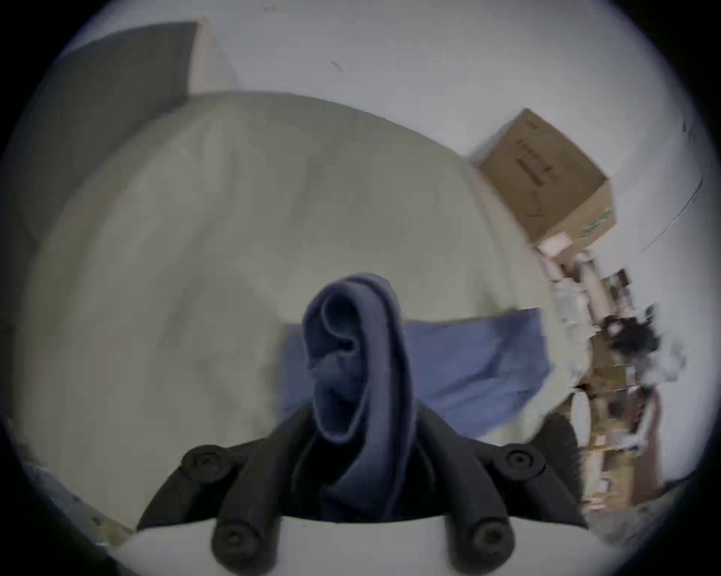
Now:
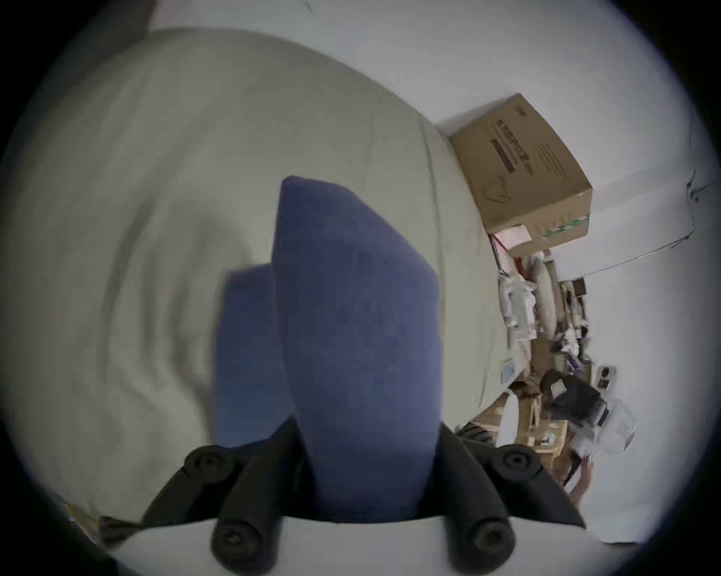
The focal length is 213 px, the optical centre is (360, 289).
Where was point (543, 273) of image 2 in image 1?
[587, 274]
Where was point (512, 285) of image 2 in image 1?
[562, 290]
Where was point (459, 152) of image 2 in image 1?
[491, 177]
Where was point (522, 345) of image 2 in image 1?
[582, 343]
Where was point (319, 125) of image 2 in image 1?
[396, 178]
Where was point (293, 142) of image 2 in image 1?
[387, 195]
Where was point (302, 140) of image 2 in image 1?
[392, 192]
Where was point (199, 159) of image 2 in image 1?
[329, 209]
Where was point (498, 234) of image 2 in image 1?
[542, 246]
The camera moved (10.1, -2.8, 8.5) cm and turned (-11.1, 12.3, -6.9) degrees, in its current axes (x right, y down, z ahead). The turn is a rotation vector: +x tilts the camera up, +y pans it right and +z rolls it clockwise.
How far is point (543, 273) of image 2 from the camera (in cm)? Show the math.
Match in image 1: (587, 274)
Lens distortion: too large to triangulate
Depth ≈ 100.6 cm
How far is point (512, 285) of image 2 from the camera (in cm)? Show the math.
Match in image 1: (562, 290)
Lens distortion: too large to triangulate
Depth ≈ 68.8 cm
